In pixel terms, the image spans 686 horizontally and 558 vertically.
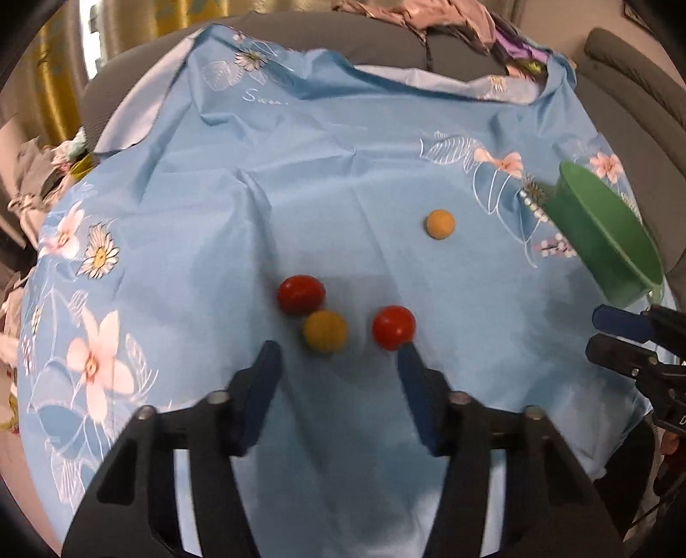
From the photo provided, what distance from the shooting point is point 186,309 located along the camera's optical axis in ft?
0.526

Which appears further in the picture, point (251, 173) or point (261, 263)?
point (251, 173)

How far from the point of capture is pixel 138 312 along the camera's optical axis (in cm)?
15.1

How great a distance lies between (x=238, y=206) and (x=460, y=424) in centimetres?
19.4

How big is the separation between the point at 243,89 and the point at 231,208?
1.096ft

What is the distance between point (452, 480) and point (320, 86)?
0.529 meters

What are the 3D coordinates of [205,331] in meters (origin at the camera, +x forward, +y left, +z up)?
(0.154, 0.092, -0.033)

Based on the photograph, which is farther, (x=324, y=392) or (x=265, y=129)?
(x=265, y=129)

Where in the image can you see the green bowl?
[600,240]

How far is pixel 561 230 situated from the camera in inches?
8.05

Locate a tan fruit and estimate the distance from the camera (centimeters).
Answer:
(440, 223), 20.7 centimeters

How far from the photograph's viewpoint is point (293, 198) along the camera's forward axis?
23.1cm

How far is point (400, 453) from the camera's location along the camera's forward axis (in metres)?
0.124

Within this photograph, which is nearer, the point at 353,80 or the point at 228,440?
the point at 228,440

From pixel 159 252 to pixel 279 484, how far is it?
19.3 centimetres

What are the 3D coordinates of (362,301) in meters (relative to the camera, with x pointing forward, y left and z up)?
(0.181, -0.013, -0.014)

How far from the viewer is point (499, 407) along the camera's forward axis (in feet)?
0.456

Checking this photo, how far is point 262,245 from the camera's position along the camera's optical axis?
0.587ft

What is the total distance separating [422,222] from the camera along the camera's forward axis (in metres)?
0.231

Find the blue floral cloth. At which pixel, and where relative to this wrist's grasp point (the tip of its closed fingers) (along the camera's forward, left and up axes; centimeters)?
(299, 193), offset (10.3, 4.1, 11.6)
